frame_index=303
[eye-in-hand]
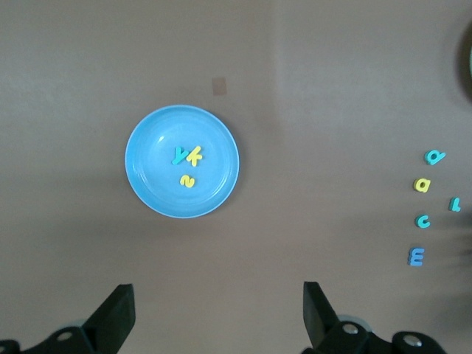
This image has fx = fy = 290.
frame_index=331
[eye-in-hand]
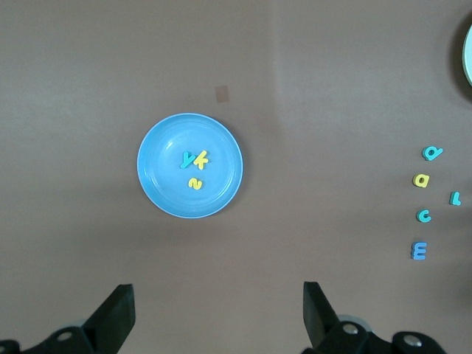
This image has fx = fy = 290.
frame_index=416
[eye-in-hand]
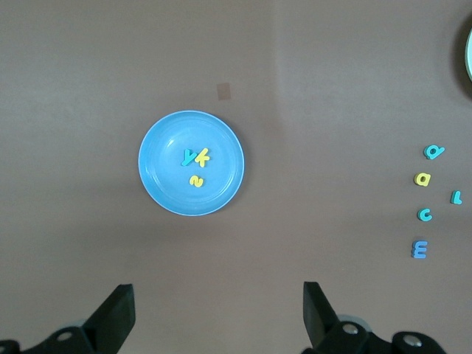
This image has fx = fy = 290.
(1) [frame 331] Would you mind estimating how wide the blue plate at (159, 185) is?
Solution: 19.8 cm
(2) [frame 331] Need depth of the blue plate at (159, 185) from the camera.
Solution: 55.3 cm
